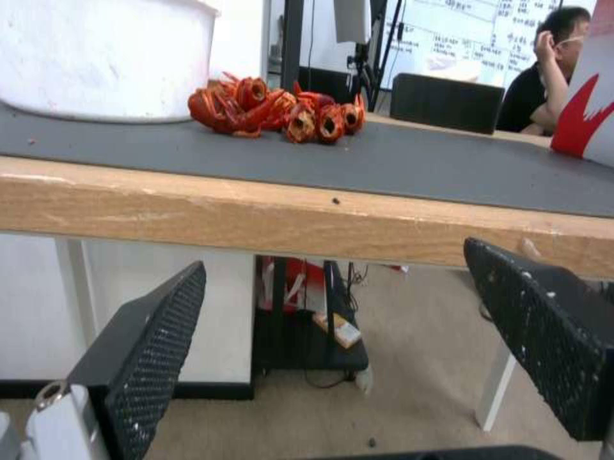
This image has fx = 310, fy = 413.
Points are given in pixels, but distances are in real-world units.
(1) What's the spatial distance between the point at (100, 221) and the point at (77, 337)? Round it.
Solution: 90 cm
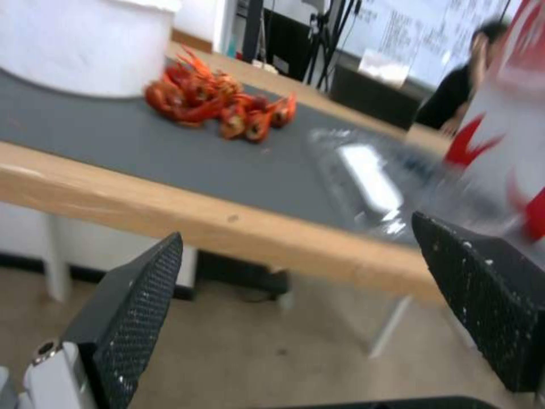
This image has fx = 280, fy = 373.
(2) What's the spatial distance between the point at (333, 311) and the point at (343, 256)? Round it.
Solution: 118 cm
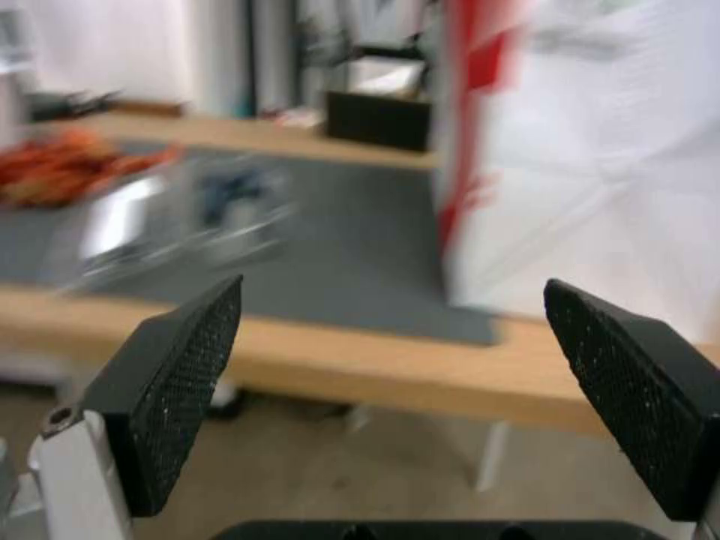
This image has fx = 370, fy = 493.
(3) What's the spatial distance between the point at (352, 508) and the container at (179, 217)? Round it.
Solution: 83 cm
